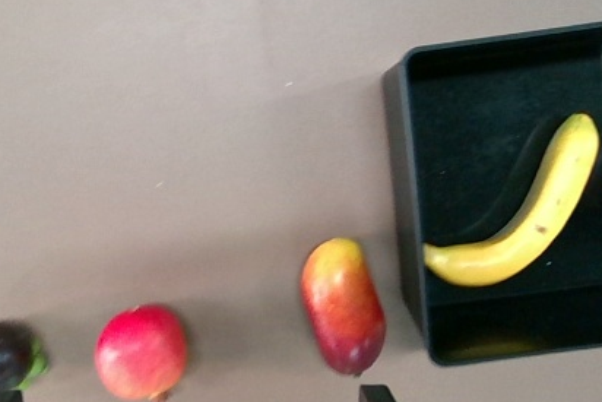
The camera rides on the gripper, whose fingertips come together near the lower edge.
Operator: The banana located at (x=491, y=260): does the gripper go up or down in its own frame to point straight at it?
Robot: down
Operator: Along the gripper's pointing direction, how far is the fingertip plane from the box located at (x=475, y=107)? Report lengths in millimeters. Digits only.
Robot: 344
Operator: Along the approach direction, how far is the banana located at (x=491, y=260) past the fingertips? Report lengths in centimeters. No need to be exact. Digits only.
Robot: 31
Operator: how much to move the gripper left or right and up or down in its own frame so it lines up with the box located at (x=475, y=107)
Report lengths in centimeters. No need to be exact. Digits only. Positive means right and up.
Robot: [23, 10]
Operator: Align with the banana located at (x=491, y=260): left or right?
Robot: right
